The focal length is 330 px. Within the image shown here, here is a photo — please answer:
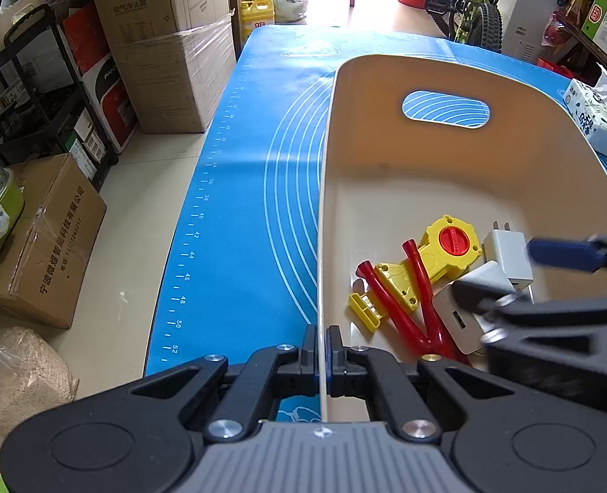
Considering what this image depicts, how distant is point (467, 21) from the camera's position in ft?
2.193

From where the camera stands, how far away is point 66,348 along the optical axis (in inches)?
25.82

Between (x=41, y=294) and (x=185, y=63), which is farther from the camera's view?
(x=185, y=63)

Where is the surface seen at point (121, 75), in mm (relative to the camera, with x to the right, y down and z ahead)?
(-559, -517, 797)

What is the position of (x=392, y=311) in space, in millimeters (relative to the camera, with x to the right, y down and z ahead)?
(59, 43, 211)

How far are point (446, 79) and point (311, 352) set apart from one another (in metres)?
0.231

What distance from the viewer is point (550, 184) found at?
0.221 m

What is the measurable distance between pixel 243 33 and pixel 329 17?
0.634 meters

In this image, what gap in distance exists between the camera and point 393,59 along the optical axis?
8.32 inches

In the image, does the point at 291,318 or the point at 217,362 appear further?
the point at 291,318

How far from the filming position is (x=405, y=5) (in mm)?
1683

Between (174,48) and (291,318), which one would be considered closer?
(291,318)

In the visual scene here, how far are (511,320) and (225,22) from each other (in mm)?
1186

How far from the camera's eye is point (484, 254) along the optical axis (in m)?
0.253

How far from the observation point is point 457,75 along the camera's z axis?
0.710 ft

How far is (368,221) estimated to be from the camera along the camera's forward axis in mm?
275

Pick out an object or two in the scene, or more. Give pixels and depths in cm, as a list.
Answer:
- small white plug adapter (507, 256): 22.9 cm
- blue mat (257, 186): 29.9 cm
- beige bin (411, 177): 29.6 cm

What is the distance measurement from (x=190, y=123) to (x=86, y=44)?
443mm
